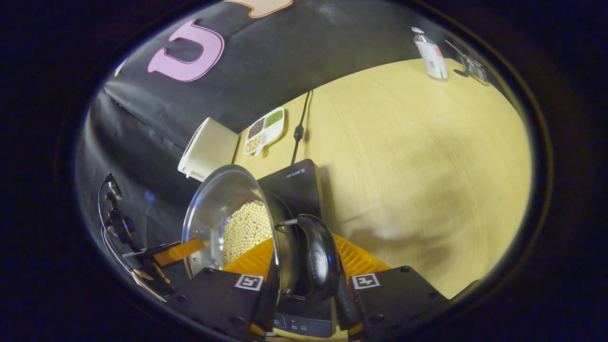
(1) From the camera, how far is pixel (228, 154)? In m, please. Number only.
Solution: 0.490
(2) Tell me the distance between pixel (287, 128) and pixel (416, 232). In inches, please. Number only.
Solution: 15.7
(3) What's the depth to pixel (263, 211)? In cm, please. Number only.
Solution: 21.8
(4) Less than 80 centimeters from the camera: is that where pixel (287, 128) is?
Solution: Yes.
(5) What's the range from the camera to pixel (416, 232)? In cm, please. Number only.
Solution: 15.0
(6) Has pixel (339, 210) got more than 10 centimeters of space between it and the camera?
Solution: Yes.
